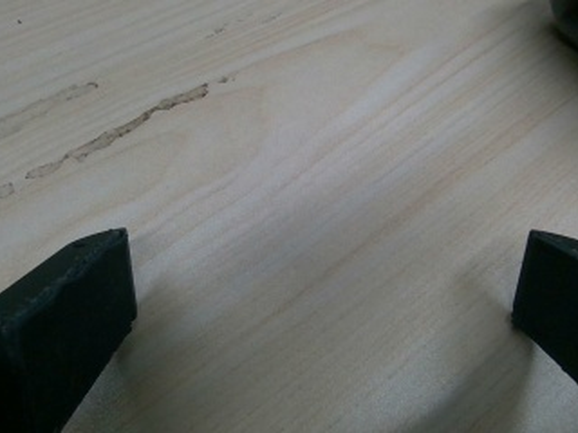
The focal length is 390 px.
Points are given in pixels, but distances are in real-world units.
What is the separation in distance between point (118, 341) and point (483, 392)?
0.085 meters

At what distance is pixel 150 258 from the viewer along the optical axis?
10.7 centimetres

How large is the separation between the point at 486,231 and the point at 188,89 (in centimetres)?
10.5

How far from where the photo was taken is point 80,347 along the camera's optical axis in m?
0.068

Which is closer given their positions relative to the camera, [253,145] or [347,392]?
[347,392]

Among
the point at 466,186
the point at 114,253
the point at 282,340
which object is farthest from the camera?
the point at 466,186

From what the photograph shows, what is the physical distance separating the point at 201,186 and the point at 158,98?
0.126ft

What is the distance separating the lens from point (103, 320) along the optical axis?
74 millimetres

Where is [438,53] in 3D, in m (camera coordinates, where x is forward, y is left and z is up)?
(0.142, -0.054, 0.060)

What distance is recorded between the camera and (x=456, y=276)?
0.350ft

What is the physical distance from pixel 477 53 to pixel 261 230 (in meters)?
0.105

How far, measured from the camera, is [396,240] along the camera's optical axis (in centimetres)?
11.1

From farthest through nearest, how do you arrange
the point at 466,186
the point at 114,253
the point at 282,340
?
the point at 466,186 > the point at 282,340 > the point at 114,253

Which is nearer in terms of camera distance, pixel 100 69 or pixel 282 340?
pixel 282 340

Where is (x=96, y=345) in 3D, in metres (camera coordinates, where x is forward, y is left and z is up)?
(0.073, 0.036, -0.024)

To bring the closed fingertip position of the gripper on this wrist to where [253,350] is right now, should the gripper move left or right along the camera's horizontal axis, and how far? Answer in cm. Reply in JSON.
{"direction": "left", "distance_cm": 1.8}

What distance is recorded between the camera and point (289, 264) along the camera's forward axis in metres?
0.107

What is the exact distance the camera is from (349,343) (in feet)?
0.324

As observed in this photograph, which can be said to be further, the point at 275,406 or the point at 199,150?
the point at 199,150

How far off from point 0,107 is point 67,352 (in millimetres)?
105

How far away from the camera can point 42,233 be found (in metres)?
0.110

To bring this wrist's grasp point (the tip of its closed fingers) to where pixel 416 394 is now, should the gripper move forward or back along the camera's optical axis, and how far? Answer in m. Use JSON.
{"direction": "back", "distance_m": 0.020}

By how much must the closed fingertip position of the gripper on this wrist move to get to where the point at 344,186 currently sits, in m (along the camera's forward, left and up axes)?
(0.004, -0.007, 0.016)

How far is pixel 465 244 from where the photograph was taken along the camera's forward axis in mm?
111

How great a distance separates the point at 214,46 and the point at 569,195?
5.04 inches

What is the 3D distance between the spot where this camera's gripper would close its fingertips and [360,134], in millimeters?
39

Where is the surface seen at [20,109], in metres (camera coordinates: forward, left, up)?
(0.129, 0.089, 0.036)
